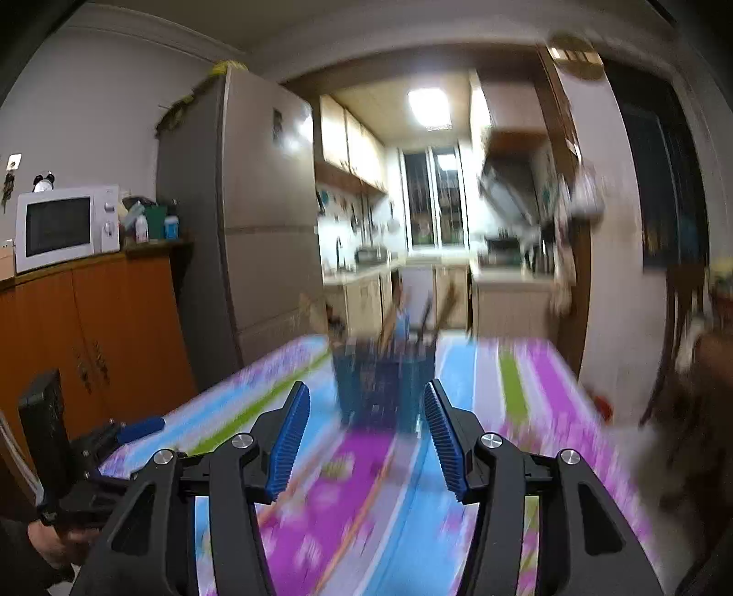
Give me the range from the camera to the tall fridge near (257, 239). Measure in feet.
Answer:
3.1 ft
Give me the range from the camera to the point at (478, 303). Measure in feet.
Answer:
5.0 ft
Give me the range from the camera to the point at (496, 186). Measure in feet.
Answer:
7.0 ft
Give me the range from the camera to the point at (378, 323). Measure in feet.
Answer:
7.9 ft
Give me the range from the camera to the point at (354, 211). Measure in feet.
Answer:
10.8 ft
